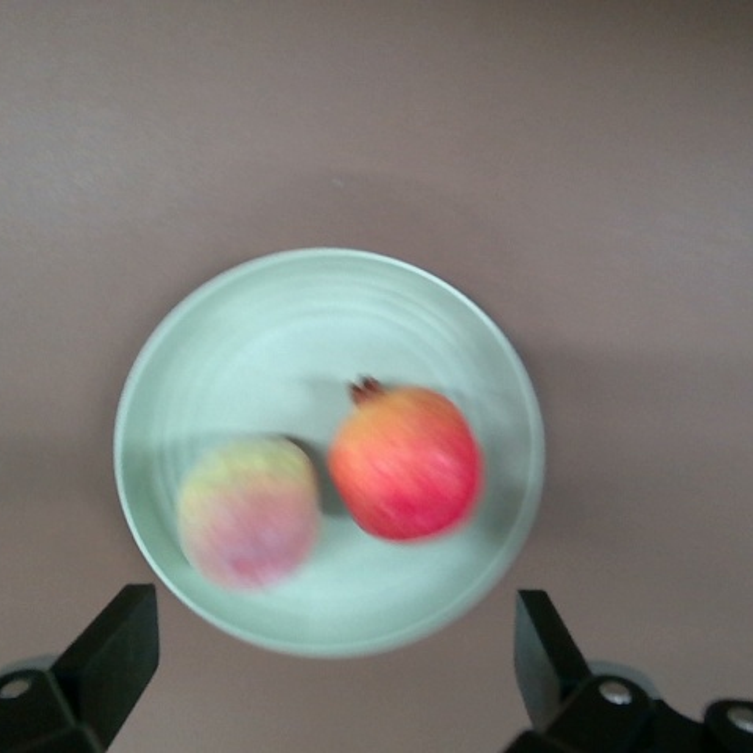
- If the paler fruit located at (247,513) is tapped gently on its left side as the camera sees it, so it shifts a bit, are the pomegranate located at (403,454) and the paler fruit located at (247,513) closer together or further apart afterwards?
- Closer together
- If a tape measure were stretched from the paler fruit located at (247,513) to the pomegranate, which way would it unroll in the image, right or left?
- Right
